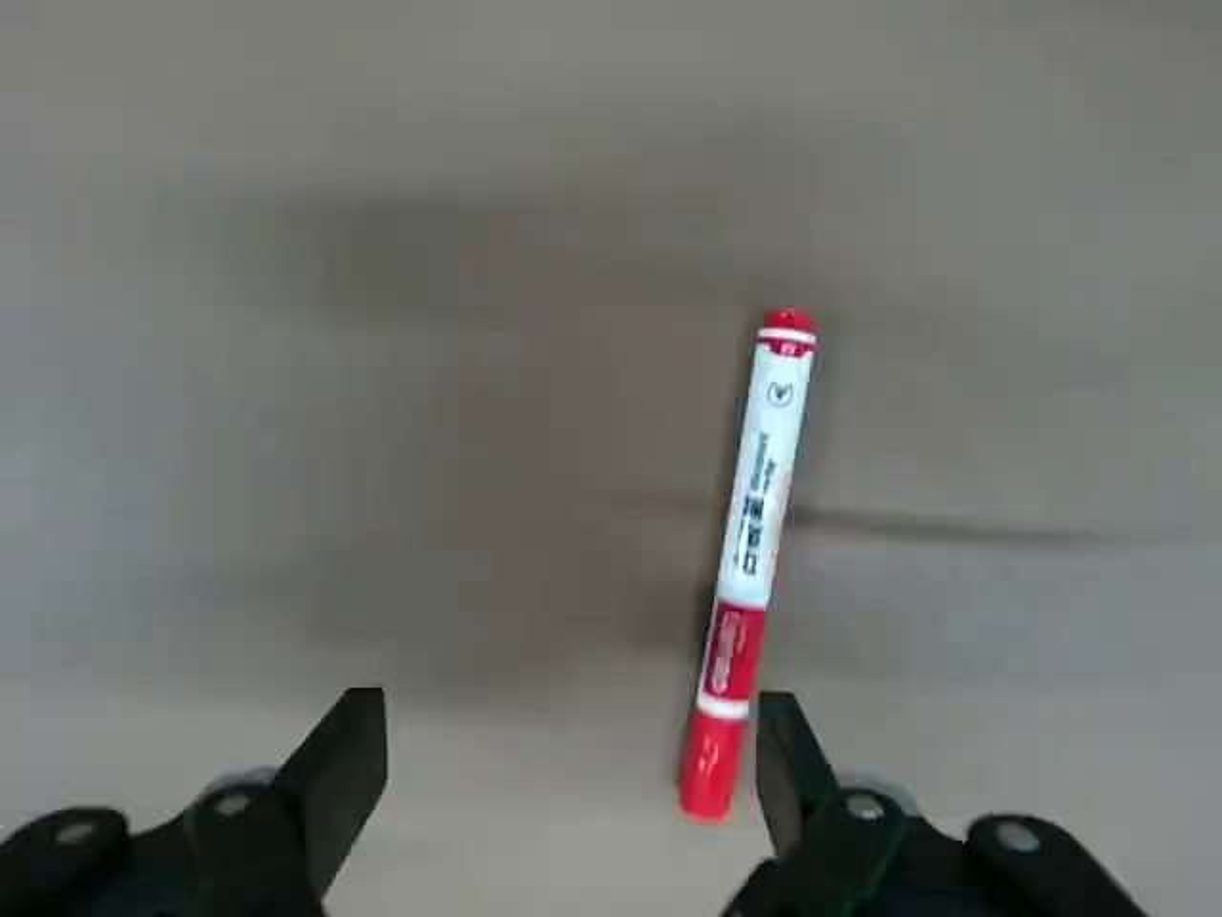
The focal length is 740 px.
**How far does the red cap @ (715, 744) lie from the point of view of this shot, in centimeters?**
approximately 20.3 centimeters

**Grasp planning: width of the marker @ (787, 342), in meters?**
approximately 0.014 meters

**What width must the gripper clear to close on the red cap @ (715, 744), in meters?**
approximately 0.015 meters

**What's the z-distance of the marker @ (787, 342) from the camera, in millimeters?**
approximately 191 millimeters

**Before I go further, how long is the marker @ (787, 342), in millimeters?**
approximately 143 millimeters

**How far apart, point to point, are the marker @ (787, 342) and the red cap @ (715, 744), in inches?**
approximately 4.3 inches

